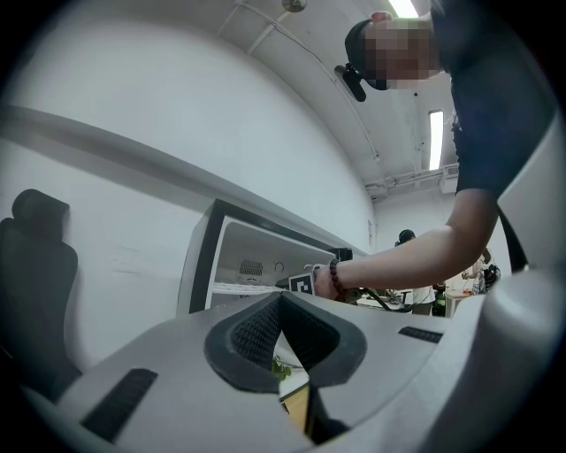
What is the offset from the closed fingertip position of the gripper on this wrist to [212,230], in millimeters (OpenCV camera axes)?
(-99, -48, 55)

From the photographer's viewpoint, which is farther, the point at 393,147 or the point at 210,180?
the point at 393,147

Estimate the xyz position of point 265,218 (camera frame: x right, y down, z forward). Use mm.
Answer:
(-27, -12, 225)

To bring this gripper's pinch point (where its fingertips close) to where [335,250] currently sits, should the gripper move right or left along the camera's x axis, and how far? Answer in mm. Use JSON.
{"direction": "right", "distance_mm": 164}

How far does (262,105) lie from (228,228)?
1.109 metres

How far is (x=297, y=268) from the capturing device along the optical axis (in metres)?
0.535

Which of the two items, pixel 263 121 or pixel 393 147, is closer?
pixel 263 121

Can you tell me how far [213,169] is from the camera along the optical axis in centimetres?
54.0

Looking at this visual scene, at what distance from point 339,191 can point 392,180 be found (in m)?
1.860

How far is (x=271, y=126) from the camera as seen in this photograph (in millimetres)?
852

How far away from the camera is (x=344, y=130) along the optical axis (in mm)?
1589

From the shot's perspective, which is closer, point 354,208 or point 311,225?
point 311,225

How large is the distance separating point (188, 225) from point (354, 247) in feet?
5.886

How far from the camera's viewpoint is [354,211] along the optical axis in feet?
5.767

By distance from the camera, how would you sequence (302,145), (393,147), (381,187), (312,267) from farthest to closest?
(381,187), (393,147), (302,145), (312,267)

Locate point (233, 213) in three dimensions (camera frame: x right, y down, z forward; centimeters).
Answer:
(-6.9, -1.8, 18.7)

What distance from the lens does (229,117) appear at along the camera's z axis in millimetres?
619

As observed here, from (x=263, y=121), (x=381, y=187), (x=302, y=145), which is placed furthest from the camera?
(x=381, y=187)

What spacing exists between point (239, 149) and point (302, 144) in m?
0.676

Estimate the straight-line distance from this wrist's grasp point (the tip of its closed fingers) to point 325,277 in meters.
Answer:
0.107

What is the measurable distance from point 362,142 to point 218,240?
2430 millimetres

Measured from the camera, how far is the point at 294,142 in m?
1.006

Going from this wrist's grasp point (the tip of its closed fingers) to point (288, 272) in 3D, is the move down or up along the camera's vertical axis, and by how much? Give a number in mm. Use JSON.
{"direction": "down", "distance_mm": 129}

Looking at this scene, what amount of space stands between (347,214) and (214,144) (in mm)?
1528

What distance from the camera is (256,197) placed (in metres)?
0.711

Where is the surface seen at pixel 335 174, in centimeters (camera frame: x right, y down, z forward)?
(65.1, -62.1, 148.9)

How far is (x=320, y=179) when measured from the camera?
121.0 centimetres
